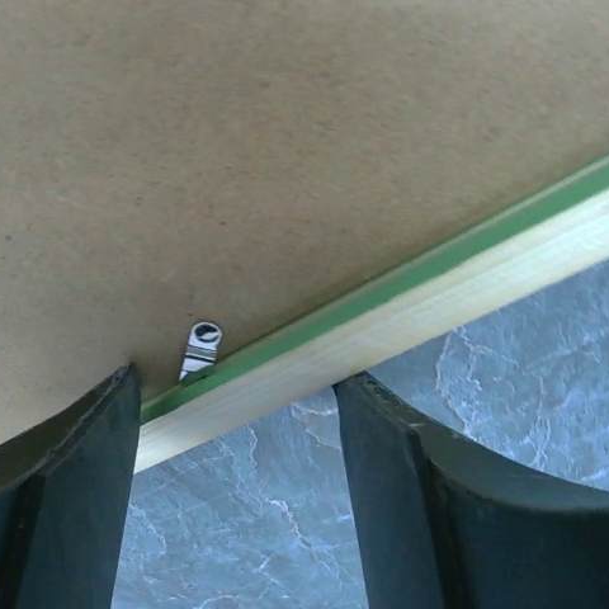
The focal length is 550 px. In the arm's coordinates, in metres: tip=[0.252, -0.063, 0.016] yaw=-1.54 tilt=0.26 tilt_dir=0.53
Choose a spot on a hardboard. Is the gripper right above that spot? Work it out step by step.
Hardboard: pixel (19, 180)
Spot straight below the gripper: (240, 374)
Offset right in the image ≈ -0.048 m
Offset up in the image ≈ 0.054 m
Image right, in the arm's axes = (cos(yaw), sin(yaw)) = (cos(-1.54), sin(-1.54)) = (0.031, -1.000)
Image up, in the arm's axes = (-sin(yaw), cos(yaw)) = (1.000, 0.031)
Move = offset right × image right + offset up × image up = -0.048 × (0.031, -1.000) + 0.054 × (1.000, 0.031) = (0.053, 0.050) m
Goal = tip + move = (0.252, -0.063) + (0.053, 0.050) = (0.305, -0.013) m
Distance to move = √(0.053² + 0.050²) = 0.073 m
Lined up (within 0.02 m)? 0.073 ≥ 0.02, so no
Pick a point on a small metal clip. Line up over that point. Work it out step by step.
Small metal clip: pixel (206, 335)
Spot straight below the gripper: (240, 374)
Offset right in the image ≈ -0.010 m
Offset up in the image ≈ 0.012 m
Image right, in the arm's axes = (cos(yaw), sin(yaw)) = (cos(-1.54), sin(-1.54)) = (0.031, -1.000)
Image up, in the arm's axes = (-sin(yaw), cos(yaw)) = (1.000, 0.031)
Move = offset right × image right + offset up × image up = -0.010 × (0.031, -1.000) + 0.012 × (1.000, 0.031) = (0.012, 0.010) m
Goal = tip + move = (0.252, -0.063) + (0.012, 0.010) = (0.264, -0.053) m
Distance to move = √(0.012² + 0.010²) = 0.016 m
Lined up before moving (within 0.02 m)? 0.016 < 0.02, so yes
